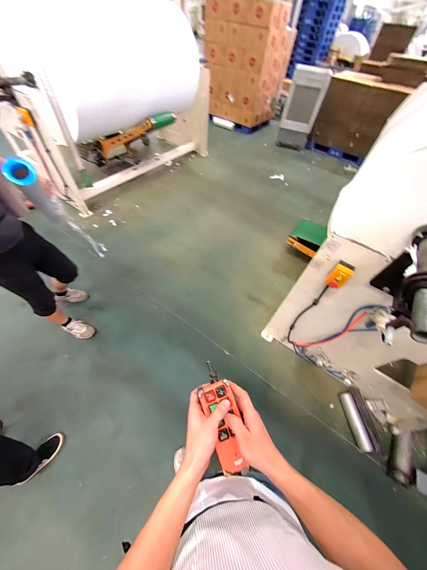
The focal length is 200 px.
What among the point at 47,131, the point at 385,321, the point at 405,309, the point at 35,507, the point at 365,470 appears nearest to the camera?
the point at 405,309

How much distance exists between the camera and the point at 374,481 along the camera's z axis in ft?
4.141

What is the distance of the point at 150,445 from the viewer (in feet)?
4.040

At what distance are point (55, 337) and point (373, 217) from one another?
2289 millimetres

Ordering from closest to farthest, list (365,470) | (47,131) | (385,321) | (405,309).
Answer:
1. (405,309)
2. (385,321)
3. (365,470)
4. (47,131)

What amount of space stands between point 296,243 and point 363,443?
1693mm

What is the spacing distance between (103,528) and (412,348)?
1802 millimetres

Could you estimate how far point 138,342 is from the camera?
1.543 meters

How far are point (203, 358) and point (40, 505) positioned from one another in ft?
3.700

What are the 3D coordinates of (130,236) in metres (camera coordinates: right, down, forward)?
(-0.977, -0.565, 2.366)

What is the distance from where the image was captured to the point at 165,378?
1429 millimetres

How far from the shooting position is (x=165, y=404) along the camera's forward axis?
1354mm

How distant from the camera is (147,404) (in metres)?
1.337

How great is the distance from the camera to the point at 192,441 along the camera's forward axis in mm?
376

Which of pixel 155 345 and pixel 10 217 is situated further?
pixel 155 345

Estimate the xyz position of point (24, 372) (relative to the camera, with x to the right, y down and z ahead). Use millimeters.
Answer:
(-1322, 612, 1410)

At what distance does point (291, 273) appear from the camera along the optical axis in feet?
6.934

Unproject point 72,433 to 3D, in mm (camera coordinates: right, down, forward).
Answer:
(-869, 914, 1237)

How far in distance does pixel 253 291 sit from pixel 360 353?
1.004m

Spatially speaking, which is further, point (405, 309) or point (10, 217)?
point (10, 217)

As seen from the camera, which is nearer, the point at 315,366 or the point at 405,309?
the point at 405,309

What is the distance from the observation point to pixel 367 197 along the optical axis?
1066mm

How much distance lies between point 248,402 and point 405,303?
2.317 feet
